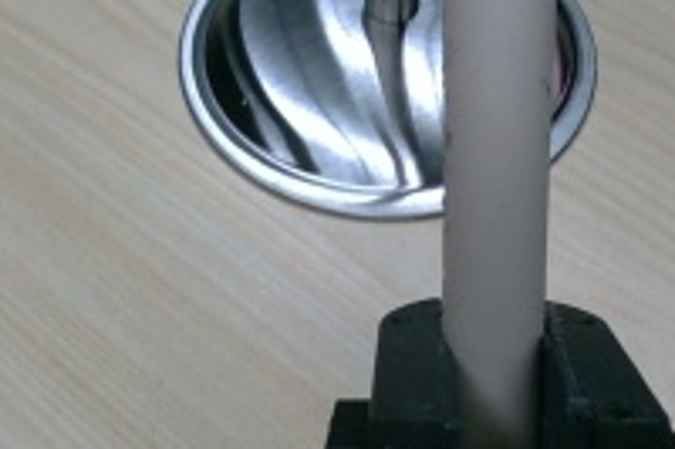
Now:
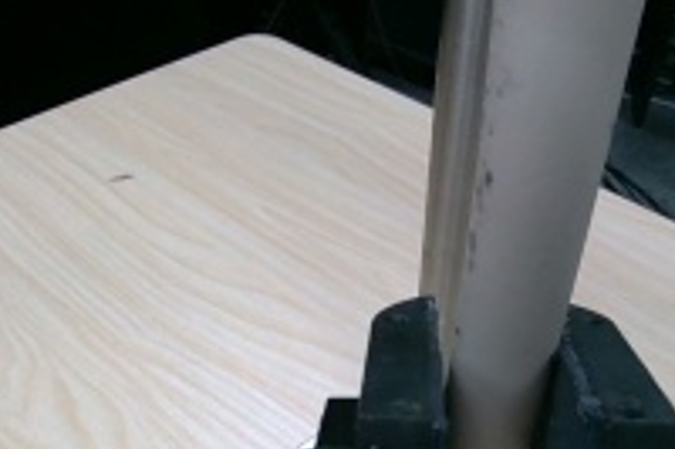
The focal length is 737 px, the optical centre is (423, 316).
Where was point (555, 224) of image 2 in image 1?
moved
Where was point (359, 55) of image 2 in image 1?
out of view
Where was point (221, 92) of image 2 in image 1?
out of view
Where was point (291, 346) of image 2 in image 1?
out of view
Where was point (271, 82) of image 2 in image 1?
out of view
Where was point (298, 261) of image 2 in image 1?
out of view
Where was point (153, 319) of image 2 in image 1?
out of view
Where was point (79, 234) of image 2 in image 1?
out of view
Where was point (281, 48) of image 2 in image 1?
out of view
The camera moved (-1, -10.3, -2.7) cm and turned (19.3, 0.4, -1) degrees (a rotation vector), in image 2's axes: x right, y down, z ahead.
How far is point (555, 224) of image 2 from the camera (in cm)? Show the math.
In image 1: it moved, so can't triangulate
Depth ≈ 7.8 cm
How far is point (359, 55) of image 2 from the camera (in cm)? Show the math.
In image 1: out of view, so can't triangulate
Depth ≈ 169.9 cm
